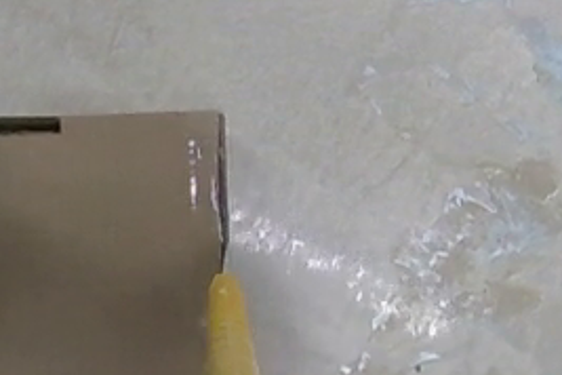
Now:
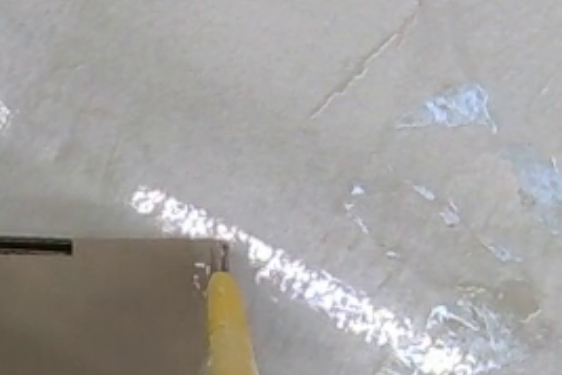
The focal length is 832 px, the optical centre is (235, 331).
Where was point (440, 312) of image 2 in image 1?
[458, 195]
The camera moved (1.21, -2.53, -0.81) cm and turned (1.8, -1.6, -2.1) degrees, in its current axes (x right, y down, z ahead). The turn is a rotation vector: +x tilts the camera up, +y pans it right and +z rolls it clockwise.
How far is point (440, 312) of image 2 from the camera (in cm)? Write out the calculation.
Same point in image 1: (458, 195)
Lens distortion: small
With the camera's turn undone = (458, 195) rotated by (-1.8, 1.6, 2.1) degrees = (486, 229)
Parallax in y = 229 - 312 = -83 px
Pixels from centre = 229 - 331 = -102 px
Depth = (focal length * move down - pixels from centre * move ahead) / parallax = (832 * (-2.53) - (-102) * (-0.81)) / (-83) = (-2104.96 - 82.62) / (-83) = -2187.58 / (-83) = 26.4 cm
